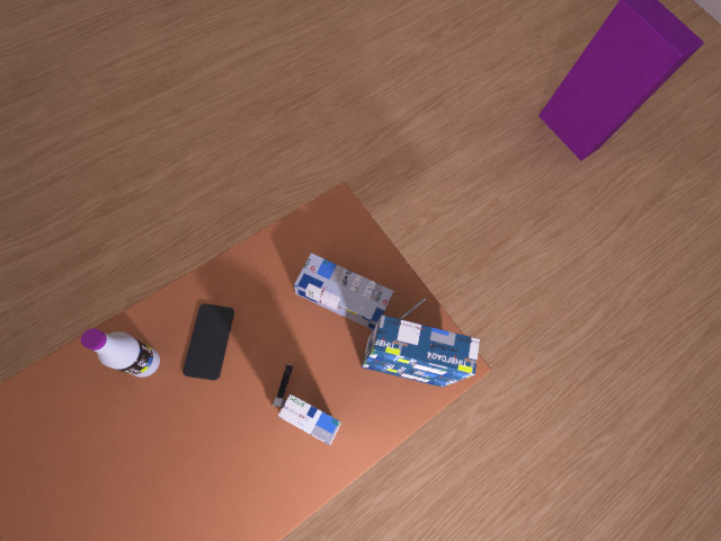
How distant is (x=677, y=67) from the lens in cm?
161.0

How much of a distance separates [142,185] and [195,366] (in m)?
1.194

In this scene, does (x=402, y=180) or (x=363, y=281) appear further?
(x=402, y=180)

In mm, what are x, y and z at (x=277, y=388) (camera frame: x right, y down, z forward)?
(-163, 232, 922)

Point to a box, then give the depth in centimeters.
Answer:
(343, 291), 92.9 centimeters

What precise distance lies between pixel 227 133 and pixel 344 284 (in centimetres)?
129.8

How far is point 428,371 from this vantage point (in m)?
0.823

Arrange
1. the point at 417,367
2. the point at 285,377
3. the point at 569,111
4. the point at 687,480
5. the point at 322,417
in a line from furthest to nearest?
the point at 569,111
the point at 687,480
the point at 285,377
the point at 417,367
the point at 322,417

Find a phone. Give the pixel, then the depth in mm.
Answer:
[208, 342], 931 mm

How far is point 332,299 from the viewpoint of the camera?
922 mm

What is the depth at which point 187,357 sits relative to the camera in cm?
91.7

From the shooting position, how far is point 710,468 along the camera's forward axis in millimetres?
1686

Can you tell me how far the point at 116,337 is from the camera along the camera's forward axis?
2.486 ft

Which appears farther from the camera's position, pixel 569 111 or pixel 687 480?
pixel 569 111

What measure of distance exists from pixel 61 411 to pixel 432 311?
744 millimetres

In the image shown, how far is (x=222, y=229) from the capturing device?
1813mm

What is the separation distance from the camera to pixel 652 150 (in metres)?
2.143

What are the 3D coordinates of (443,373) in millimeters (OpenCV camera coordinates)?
(144, 179, 812)

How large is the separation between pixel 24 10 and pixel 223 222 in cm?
137.5
